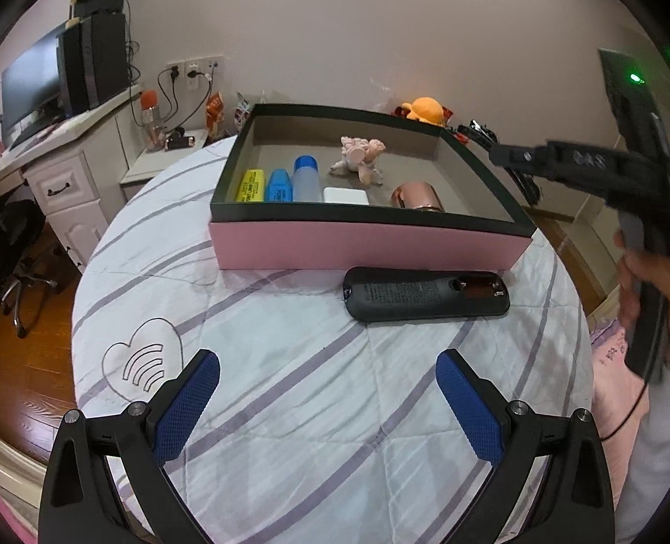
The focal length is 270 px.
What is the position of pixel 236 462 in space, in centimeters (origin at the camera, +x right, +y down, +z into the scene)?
(-5.1, 10.0, 10.7)

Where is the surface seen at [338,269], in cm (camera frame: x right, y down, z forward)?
(0.2, -0.2, 20.6)

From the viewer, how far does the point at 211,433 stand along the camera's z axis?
114 millimetres

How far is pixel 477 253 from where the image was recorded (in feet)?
0.709

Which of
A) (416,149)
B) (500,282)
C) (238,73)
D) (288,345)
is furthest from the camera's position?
(238,73)

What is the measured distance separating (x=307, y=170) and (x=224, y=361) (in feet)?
0.608

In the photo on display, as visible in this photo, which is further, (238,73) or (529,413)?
(238,73)

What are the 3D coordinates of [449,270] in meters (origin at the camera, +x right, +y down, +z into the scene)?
(0.104, -0.001, 0.229)

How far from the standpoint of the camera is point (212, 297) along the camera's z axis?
0.561ft

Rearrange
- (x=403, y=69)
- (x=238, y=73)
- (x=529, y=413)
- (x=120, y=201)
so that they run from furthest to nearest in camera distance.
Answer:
(x=403, y=69) → (x=238, y=73) → (x=120, y=201) → (x=529, y=413)

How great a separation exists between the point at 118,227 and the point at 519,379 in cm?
38.3

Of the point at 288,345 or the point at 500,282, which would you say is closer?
the point at 288,345

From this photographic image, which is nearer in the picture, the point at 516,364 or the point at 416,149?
the point at 516,364

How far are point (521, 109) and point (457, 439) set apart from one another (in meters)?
1.856

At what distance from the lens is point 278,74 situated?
87.1 centimetres

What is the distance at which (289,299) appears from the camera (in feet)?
0.594

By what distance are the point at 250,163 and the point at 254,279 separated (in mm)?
165

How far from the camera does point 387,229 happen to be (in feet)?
0.599

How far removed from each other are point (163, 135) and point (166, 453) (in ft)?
3.790

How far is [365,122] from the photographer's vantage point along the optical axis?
1.086 ft

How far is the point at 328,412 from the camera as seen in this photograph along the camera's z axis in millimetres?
135

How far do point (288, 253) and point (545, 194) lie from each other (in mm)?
2588

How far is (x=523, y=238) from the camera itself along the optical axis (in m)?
0.209
